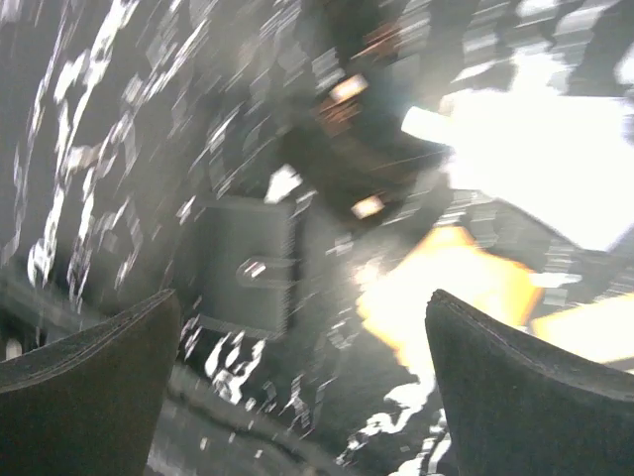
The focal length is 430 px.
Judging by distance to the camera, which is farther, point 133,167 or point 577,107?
point 133,167

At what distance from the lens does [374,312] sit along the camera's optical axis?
0.32 meters

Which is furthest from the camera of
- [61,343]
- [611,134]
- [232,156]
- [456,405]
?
[232,156]

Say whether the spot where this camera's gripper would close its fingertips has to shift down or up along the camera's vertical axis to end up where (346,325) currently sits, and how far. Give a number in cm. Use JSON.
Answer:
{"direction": "down", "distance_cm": 4.6}

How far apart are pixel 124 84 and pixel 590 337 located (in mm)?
393

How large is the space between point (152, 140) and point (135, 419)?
28.8 cm

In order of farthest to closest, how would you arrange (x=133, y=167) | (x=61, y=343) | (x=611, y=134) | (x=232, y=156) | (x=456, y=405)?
1. (x=133, y=167)
2. (x=232, y=156)
3. (x=611, y=134)
4. (x=456, y=405)
5. (x=61, y=343)

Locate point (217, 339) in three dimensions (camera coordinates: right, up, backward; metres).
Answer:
(-0.083, -0.085, -0.356)

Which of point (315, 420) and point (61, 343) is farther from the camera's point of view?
point (315, 420)

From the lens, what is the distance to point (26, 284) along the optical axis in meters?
0.41

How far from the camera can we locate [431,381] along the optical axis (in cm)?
31.2

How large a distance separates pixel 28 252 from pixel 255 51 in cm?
28.8

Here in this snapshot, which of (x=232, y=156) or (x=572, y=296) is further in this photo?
(x=232, y=156)

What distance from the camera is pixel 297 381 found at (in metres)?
0.34

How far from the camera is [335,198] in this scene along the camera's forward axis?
313mm

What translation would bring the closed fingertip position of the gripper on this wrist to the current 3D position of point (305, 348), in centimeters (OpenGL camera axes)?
(-0.4, -6.6, -18.7)

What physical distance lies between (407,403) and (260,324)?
128 millimetres

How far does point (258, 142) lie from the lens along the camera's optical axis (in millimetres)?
325

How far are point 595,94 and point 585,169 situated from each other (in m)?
0.05

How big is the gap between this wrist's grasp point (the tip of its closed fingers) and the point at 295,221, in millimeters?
179

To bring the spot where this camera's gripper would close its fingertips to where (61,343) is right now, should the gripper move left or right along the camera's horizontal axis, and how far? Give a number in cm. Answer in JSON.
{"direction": "left", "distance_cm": 5.1}

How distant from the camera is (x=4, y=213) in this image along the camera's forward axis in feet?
1.32

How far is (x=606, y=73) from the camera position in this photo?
26.0cm

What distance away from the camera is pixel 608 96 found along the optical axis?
0.855 feet

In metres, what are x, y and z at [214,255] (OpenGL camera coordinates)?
(-0.083, -0.014, -0.347)

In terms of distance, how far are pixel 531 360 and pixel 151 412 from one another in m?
0.10

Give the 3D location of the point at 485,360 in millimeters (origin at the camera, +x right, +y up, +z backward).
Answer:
(39, -28, -99)
